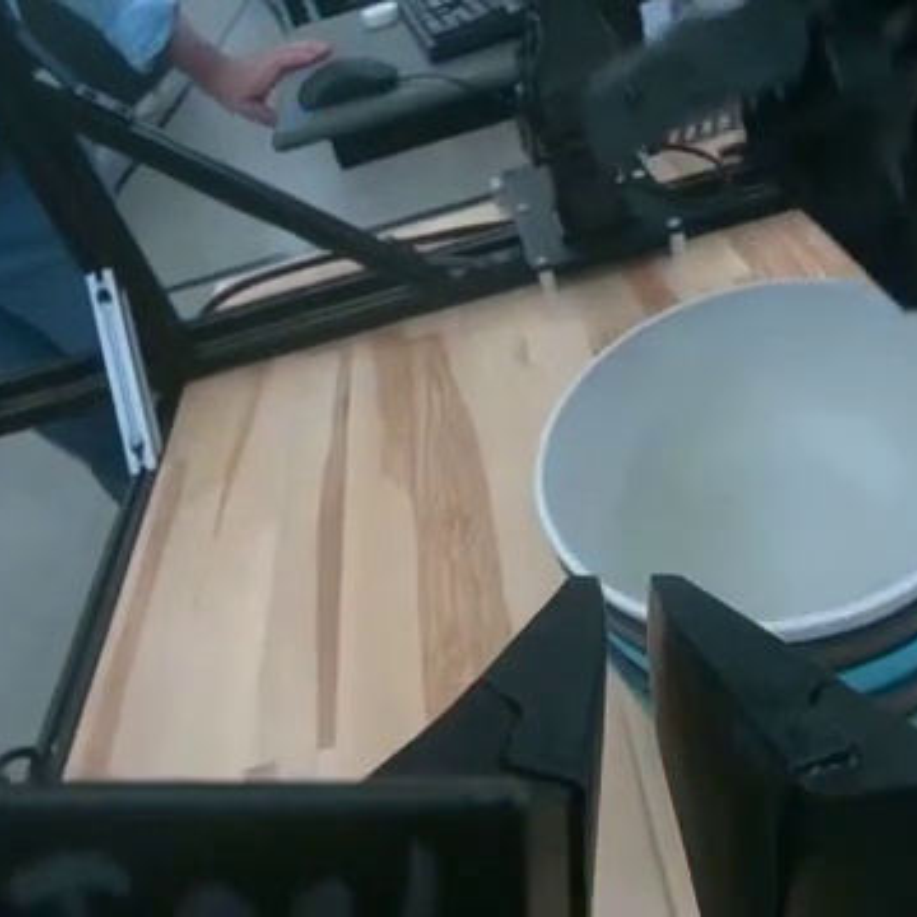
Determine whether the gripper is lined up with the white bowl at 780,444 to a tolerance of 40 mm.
No.

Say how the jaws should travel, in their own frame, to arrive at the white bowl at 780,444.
78 mm to the right, 47 mm down, 195 mm forward.

